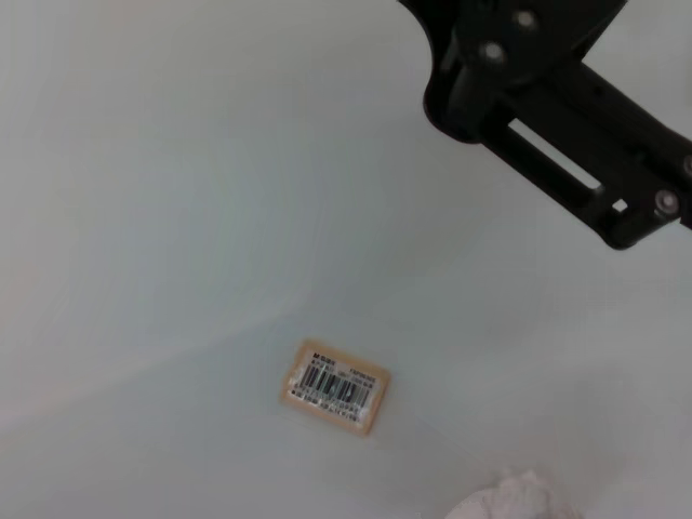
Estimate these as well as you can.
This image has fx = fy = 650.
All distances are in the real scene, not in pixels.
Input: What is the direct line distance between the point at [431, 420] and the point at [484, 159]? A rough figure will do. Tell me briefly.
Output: My estimate is 10 cm.
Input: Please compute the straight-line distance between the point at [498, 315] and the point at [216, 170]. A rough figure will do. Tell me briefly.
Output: I get 12 cm.
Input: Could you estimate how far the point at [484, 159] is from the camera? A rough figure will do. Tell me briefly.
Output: The point at [484, 159] sits about 25 cm away.
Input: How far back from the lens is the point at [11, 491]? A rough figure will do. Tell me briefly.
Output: Approximately 22 cm.
